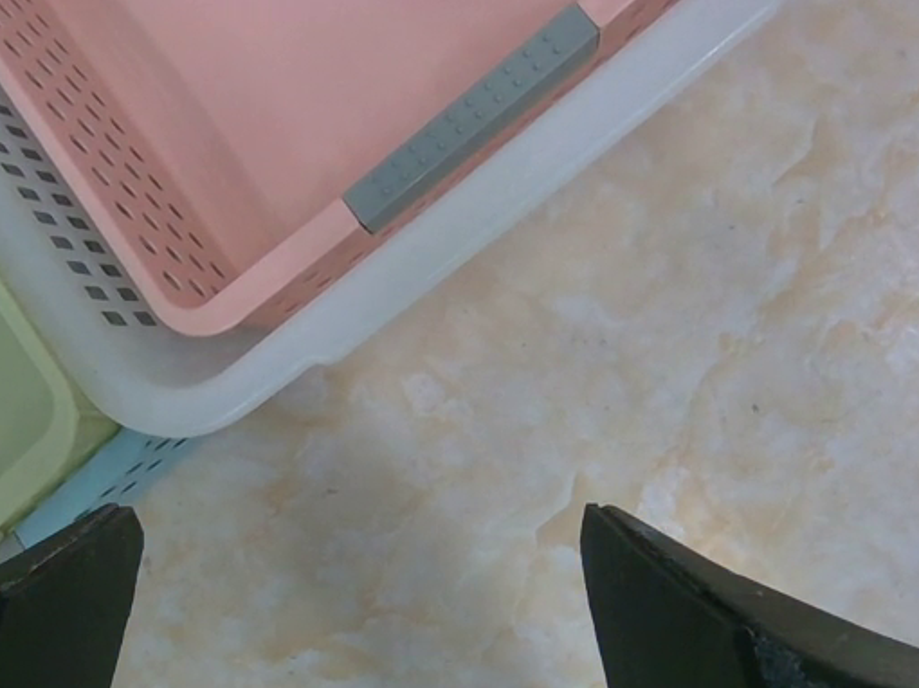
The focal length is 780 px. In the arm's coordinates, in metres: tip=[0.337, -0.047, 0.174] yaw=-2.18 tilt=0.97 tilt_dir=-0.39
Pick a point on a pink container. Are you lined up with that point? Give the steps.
Pink container: pixel (256, 123)
Spot straight below the gripper: (479, 500)
Error right in the image ≈ -0.087 m
Error up in the image ≈ 0.153 m
Image right, in the arm's axes = (cos(yaw), sin(yaw)) = (cos(-2.18), sin(-2.18)) = (-0.572, -0.820)
Image up, in the arm's axes = (-sin(yaw), cos(yaw)) = (0.820, -0.572)
Move = error right * image right + error up * image up = -0.087 * (-0.572, -0.820) + 0.153 * (0.820, -0.572) = (0.175, -0.016) m
Goal = tip + move = (0.337, -0.047) + (0.175, -0.016) = (0.512, -0.063) m
Distance to move = sqrt(0.175^2 + (-0.016)^2) = 0.176 m
Lined up (within 0.02 m)? 0.176 >= 0.02, so no
